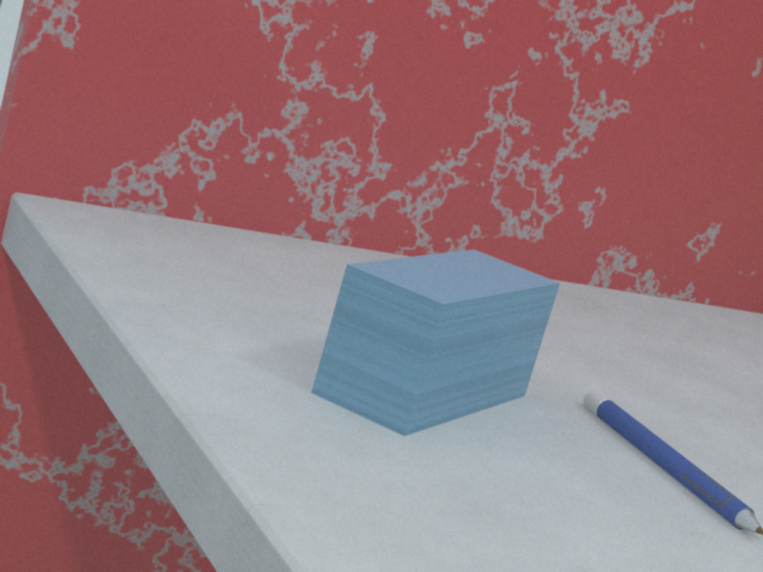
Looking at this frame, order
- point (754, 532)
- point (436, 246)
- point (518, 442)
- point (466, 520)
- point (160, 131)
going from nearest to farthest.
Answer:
point (466, 520), point (754, 532), point (518, 442), point (160, 131), point (436, 246)

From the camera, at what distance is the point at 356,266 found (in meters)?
0.561

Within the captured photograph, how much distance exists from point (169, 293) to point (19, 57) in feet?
0.552

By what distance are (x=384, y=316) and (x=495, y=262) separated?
0.337 ft

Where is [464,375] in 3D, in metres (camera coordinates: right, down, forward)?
(0.033, 0.035, 0.581)

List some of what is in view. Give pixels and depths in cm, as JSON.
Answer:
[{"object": "block", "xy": [433, 338], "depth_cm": 54.3}]

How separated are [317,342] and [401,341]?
0.096 meters

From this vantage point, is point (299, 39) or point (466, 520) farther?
point (299, 39)

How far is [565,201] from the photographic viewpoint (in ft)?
2.946

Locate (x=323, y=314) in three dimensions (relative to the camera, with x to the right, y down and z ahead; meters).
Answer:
(-0.027, 0.013, 0.688)

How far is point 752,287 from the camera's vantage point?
0.985 metres

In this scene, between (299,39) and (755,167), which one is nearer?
(299,39)

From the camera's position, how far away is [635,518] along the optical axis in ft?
1.755

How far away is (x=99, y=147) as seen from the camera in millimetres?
763

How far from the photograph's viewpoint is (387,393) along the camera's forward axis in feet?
1.820

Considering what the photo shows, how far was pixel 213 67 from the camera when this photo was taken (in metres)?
0.775

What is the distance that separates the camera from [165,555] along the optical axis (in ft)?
2.825

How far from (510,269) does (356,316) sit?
0.330 feet
